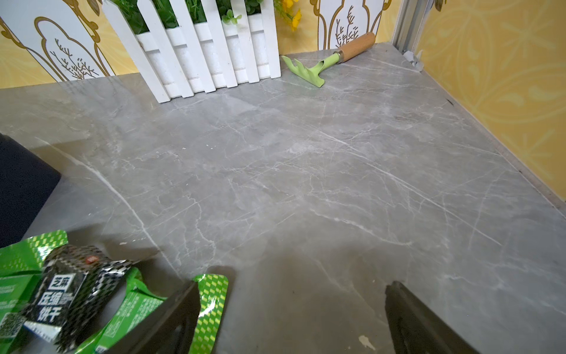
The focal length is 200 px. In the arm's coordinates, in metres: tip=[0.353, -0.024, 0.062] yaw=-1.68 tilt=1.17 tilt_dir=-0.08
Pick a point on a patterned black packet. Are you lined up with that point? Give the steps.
Patterned black packet: at (81, 278)
Going straight down, the gripper lands at: (293, 312)
Error right in the picture ≈ -0.141 m
Error up in the picture ≈ 0.015 m
Picture right, in the arm's axes = (cos(yaw), sin(yaw)) = (cos(-1.68), sin(-1.68)) = (-0.109, -0.994)
Picture up, in the arm's axes = (-sin(yaw), cos(yaw)) = (0.994, -0.109)
Move = error right × picture right + error up × picture up = -0.141 × (-0.109, -0.994) + 0.015 × (0.994, -0.109) = (0.030, 0.139) m
Goal = tip + move = (0.353, -0.024) + (0.030, 0.139) = (0.383, 0.115) m
Distance to move = √(0.030² + 0.139²) = 0.142 m
Lined up (within 0.02 m)? 0.142 ≥ 0.02, so no
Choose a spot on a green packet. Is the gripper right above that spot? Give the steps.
Green packet: at (140, 303)
Going straight down, the gripper lands at: (293, 312)
Error right in the picture ≈ -0.103 m
Error up in the picture ≈ 0.003 m
Picture right, in the arm's axes = (cos(yaw), sin(yaw)) = (cos(-1.68), sin(-1.68)) = (-0.109, -0.994)
Picture up, in the arm's axes = (-sin(yaw), cos(yaw)) = (0.994, -0.109)
Move = error right × picture right + error up × picture up = -0.103 × (-0.109, -0.994) + 0.003 × (0.994, -0.109) = (0.014, 0.102) m
Goal = tip + move = (0.353, -0.024) + (0.014, 0.102) = (0.367, 0.078) m
Distance to move = √(0.014² + 0.102²) = 0.103 m
Lined up (within 0.02 m)? 0.103 ≥ 0.02, so no
